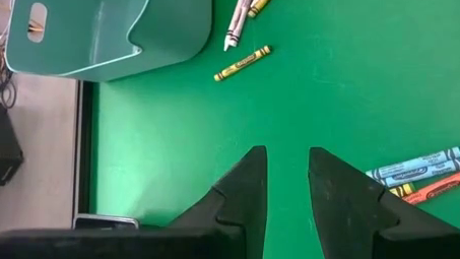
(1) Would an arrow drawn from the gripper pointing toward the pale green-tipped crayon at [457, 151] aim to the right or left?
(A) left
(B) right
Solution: B
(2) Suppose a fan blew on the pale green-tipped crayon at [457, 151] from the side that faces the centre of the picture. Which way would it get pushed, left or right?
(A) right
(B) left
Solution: A
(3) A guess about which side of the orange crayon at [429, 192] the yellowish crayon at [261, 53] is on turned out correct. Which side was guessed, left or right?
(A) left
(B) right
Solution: A
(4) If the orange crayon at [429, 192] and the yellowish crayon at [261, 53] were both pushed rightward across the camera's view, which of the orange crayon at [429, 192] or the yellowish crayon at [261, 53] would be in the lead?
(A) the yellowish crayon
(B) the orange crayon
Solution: B
